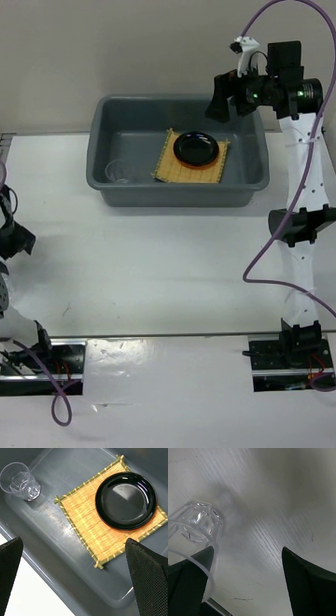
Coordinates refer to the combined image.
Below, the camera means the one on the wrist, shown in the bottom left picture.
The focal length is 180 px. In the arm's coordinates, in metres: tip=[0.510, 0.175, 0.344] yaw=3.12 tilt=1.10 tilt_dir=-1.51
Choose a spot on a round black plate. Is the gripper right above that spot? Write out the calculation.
Round black plate: at (126, 500)
Where the gripper would land: (97, 553)
Error right in the picture: about 0.079 m
Error up in the picture: about 0.134 m
Picture right, in the arm's axes = (cos(yaw), sin(yaw)) = (cos(3.12), sin(3.12)) = (-1.000, 0.022)
Picture up, in the arm's axes = (-sin(yaw), cos(yaw)) = (-0.022, -1.000)
Move = error right * picture right + error up * picture up = 0.079 * (-1.000, 0.022) + 0.134 * (-0.022, -1.000) = (-0.082, -0.132) m
Goal = tip + move = (0.510, 0.175) + (-0.082, -0.132) = (0.428, 0.043) m
Distance to move = sqrt((-0.082)^2 + (-0.132)^2) = 0.155 m
Lined up (within 0.02 m)? 0.155 >= 0.02, so no
